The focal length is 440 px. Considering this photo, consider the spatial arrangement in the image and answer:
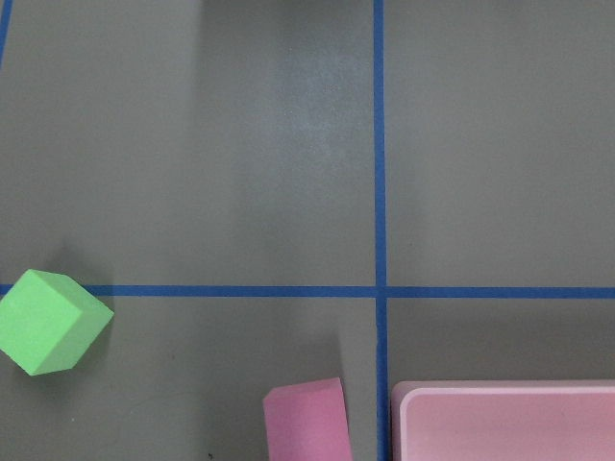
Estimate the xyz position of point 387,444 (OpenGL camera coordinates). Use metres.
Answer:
(0.068, -0.184, -0.377)

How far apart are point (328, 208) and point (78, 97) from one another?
0.283 m

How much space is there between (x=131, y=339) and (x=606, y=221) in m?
0.448

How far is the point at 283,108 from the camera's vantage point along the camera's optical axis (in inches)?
17.39

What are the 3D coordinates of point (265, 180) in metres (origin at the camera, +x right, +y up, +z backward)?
(-0.041, 0.047, -0.429)

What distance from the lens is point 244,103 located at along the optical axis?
1.460ft

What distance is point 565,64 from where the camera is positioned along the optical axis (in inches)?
17.18

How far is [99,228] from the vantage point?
1.402ft

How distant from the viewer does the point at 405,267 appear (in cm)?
40.5

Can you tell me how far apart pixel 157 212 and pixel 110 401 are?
17.6 centimetres

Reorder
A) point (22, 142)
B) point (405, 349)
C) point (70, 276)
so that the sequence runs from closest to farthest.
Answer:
point (405, 349), point (70, 276), point (22, 142)

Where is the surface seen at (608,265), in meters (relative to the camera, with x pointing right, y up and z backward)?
(0.270, -0.033, -0.397)

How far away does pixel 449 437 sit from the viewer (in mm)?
373

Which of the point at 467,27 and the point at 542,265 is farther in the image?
the point at 467,27

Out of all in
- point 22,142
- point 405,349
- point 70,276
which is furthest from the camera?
point 22,142

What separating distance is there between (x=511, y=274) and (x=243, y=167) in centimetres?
26.8

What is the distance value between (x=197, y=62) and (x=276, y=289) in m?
0.247

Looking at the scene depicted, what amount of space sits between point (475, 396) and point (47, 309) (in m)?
0.361

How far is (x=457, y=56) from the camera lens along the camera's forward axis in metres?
0.444

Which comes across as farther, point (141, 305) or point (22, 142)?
point (22, 142)

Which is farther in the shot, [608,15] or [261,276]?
[608,15]

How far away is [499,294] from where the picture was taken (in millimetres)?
396

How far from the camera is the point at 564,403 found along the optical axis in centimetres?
37.4
